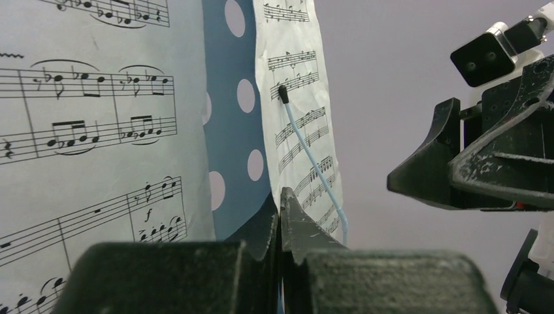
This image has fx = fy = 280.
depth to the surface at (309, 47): 0.247 meters
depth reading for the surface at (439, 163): 0.233 meters
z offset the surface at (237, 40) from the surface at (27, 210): 0.084 meters
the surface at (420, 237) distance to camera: 0.089 meters
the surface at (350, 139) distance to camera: 0.594 meters
